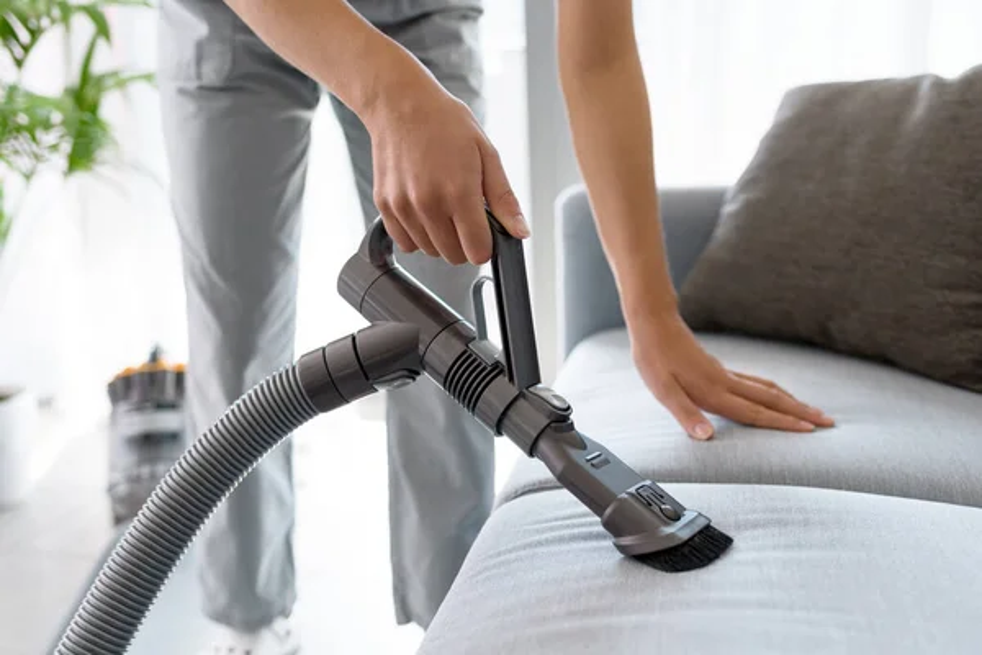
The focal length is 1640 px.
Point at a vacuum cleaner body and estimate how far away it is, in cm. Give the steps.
Position in the image: (522, 393)
Edge pixels: (365, 239), (696, 567)
Apparent span = sqrt((696 - 365)^2 + (567 - 239)^2) = 466 px
Real span: about 30.9 cm
Distance = focal length * real span / apparent span = 1640 * 30.9 / 466 = 108.7 cm
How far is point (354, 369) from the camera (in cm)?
108.4
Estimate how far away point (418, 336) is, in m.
1.094
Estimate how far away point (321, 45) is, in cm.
113.8
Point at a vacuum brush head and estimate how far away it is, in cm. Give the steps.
Position in the image: (663, 531)
Edge pixels: (608, 508), (722, 554)
Apparent span = sqrt((722 - 608)^2 + (554 - 508)^2) = 123 px
Real span: about 8.2 cm
Distance = focal length * real span / apparent span = 1640 * 8.2 / 123 = 109.3 cm
